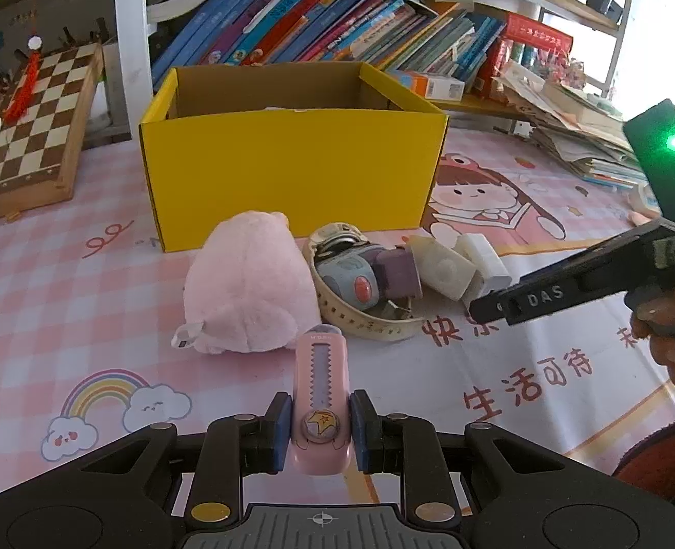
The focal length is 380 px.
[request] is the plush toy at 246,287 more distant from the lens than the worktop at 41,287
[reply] Nope
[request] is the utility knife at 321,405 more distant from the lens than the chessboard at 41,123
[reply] Nope
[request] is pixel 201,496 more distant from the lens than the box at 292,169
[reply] Nope
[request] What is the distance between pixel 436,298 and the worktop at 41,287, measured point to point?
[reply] Roughly 33.8 cm in a straight line.
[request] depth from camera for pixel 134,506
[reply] Close to 5.3 cm.
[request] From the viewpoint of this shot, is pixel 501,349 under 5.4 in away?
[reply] Nope
